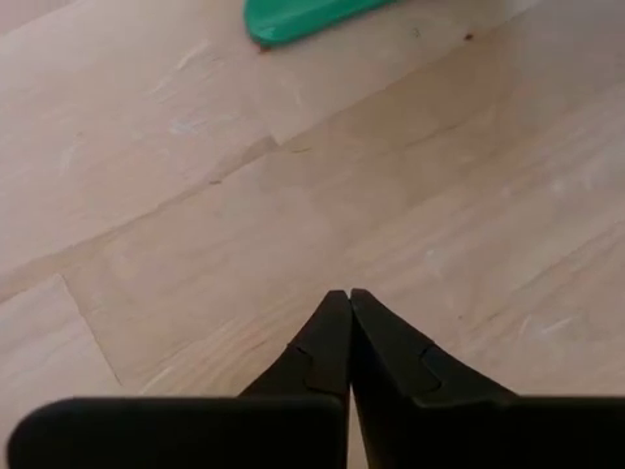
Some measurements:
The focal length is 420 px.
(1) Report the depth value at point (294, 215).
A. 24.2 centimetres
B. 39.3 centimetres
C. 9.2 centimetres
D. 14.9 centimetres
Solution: D. 14.9 centimetres
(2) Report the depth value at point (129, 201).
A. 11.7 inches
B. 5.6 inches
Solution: B. 5.6 inches
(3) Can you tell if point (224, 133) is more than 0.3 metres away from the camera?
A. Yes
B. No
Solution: B. No
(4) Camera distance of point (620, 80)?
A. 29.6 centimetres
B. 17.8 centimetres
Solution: B. 17.8 centimetres
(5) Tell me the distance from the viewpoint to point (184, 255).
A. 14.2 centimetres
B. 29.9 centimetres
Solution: A. 14.2 centimetres
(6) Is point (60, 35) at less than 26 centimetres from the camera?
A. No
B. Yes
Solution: B. Yes
